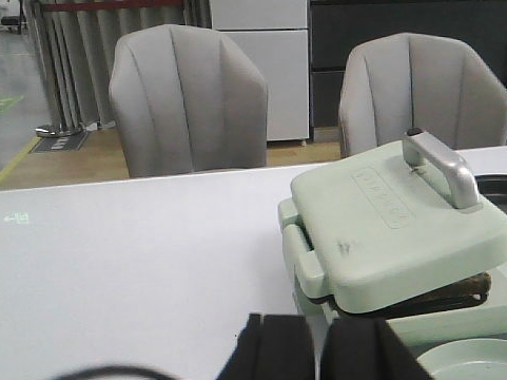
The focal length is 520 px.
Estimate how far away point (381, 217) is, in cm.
48.8
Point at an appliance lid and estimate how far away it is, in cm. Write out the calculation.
Pixel: (383, 229)
Edges: (287, 260), (476, 192)
Size in the image = √((476 − 287)² + (260 − 192)²) = 201 px
Physical size ≈ 19.3 cm
Depth = focal length × physical size / size in the image = 520 × 19.3 / 201 = 49.9 cm
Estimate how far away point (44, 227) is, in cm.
73.4
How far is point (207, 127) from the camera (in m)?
1.736
